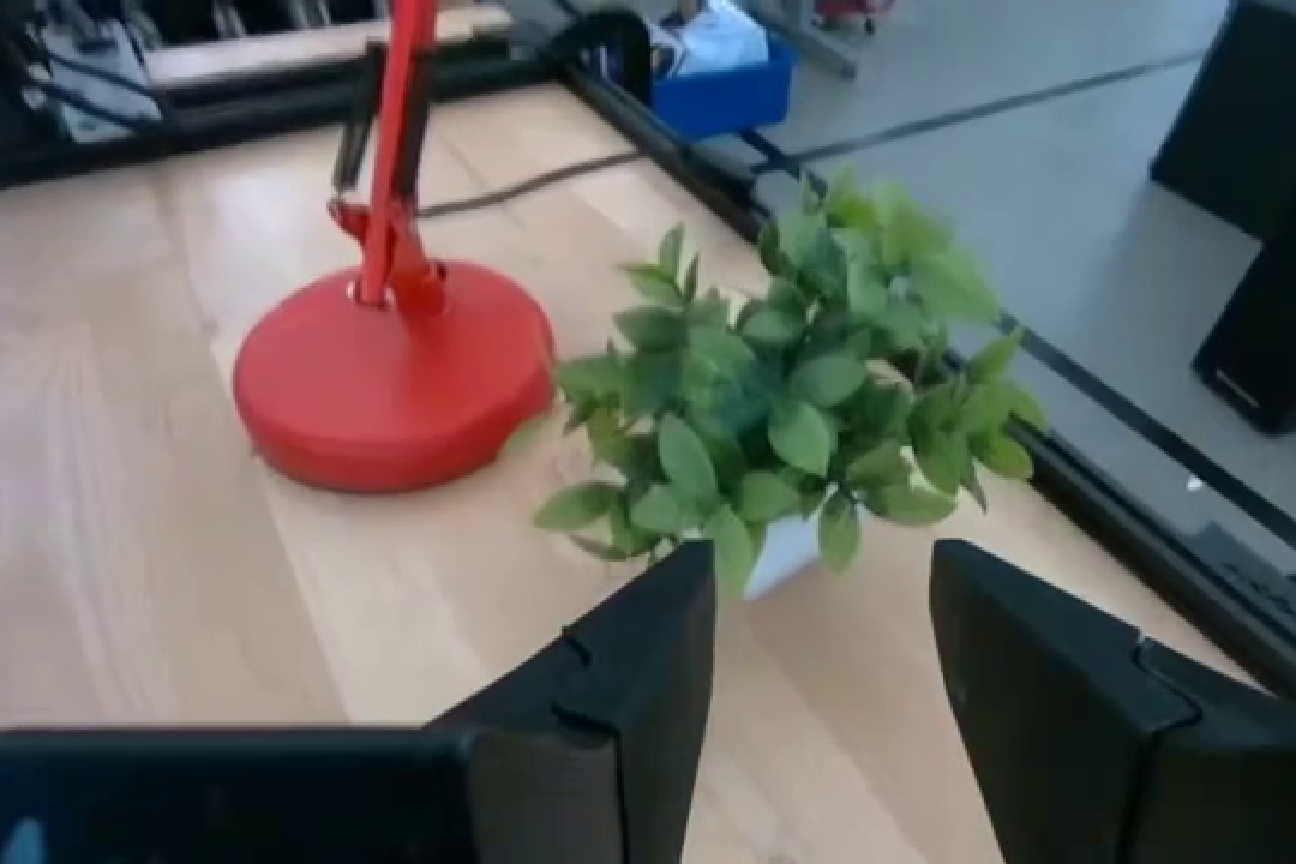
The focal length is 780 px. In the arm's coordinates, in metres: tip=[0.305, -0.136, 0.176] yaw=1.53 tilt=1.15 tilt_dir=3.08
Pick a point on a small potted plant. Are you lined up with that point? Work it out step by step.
Small potted plant: pixel (790, 421)
Spot straight below the gripper: below the image
Error right in the image ≈ 0.005 m
Error up in the image ≈ 0.085 m
Image right, in the arm's axes = (cos(yaw), sin(yaw)) = (cos(1.53), sin(1.53)) = (0.041, 0.999)
Image up, in the arm's axes = (-sin(yaw), cos(yaw)) = (-0.999, 0.041)
Move = error right × image right + error up × image up = 0.005 × (0.041, 0.999) + 0.085 × (-0.999, 0.041) = (-0.085, 0.008) m
Goal = tip + move = (0.305, -0.136) + (-0.085, 0.008) = (0.220, -0.128) m
Length of the move = √((-0.085)² + 0.008²) = 0.085 m
Lined up (within 0.02 m)? 0.085 ≥ 0.02, so no
